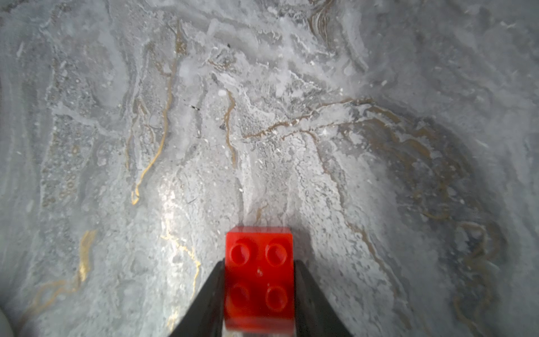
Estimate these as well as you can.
the red lego brick distance (gripper tips) ... 14 mm
